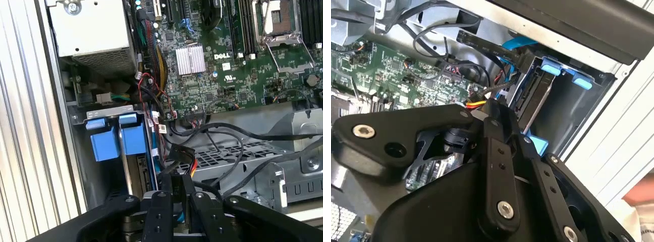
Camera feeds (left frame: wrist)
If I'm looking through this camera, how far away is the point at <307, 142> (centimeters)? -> 25.9 cm
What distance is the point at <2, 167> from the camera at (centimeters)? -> 33.6 cm
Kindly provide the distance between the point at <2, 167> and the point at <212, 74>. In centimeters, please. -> 38.8 cm
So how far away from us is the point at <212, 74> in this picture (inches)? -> 12.8 in
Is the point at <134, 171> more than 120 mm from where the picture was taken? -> Yes
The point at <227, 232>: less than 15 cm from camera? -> Yes
